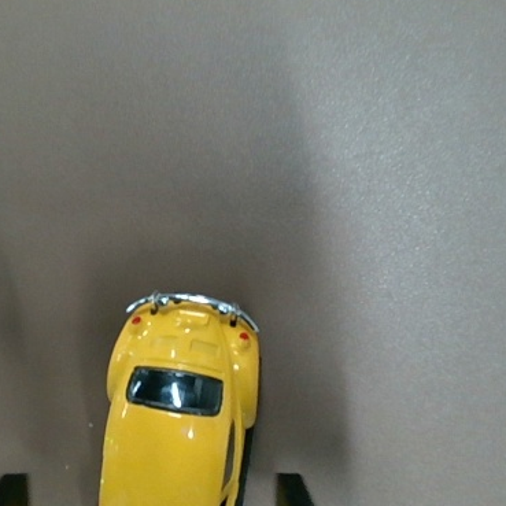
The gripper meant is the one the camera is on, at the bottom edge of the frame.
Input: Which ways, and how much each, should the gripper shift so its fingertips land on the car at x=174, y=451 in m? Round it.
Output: 0.01 m right, then 0.02 m up, then 0.02 m back
